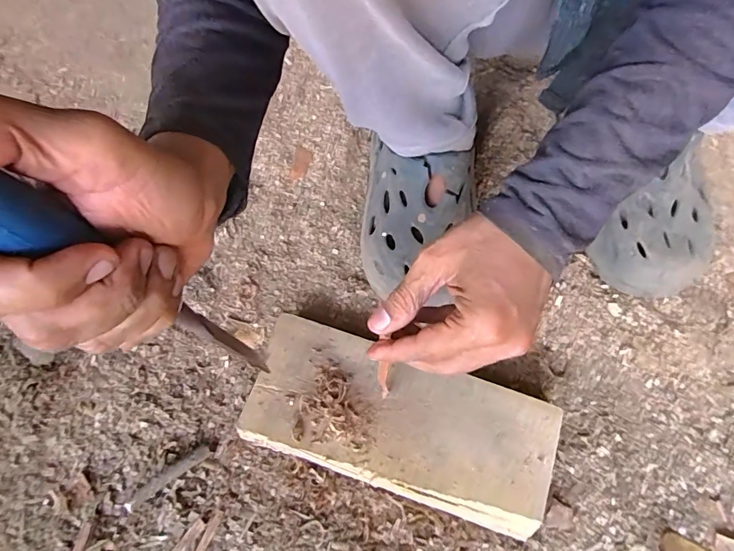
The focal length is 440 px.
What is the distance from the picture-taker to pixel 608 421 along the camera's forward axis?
0.40 m

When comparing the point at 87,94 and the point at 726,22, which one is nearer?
the point at 726,22

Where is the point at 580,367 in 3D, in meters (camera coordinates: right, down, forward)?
(0.205, 0.088, 0.419)

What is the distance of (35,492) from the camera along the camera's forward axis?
389 mm

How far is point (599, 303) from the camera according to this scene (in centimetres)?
43.5

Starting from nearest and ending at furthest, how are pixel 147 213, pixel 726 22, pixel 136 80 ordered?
1. pixel 147 213
2. pixel 726 22
3. pixel 136 80

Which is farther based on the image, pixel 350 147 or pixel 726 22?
pixel 350 147

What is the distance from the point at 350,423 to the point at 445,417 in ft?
0.26

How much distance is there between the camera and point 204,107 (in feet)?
0.75

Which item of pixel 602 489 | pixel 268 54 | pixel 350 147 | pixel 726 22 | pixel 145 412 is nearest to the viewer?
pixel 726 22

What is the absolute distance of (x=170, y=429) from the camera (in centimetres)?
40.5

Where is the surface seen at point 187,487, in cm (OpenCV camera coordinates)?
(-15.7, 18.5, 38.1)

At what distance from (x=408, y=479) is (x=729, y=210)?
44.7cm

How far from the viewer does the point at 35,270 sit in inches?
5.48

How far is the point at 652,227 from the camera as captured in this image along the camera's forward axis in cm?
41.5

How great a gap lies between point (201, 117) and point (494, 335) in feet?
0.65

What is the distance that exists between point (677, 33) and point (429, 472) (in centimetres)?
33.1

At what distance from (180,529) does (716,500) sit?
0.46 m

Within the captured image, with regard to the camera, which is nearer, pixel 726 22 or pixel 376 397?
pixel 726 22

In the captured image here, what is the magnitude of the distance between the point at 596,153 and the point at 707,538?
1.147 feet

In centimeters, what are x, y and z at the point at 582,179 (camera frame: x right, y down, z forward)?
(12.7, -5.7, 25.7)

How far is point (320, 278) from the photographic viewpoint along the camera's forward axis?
460 millimetres

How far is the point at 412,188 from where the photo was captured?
0.42m
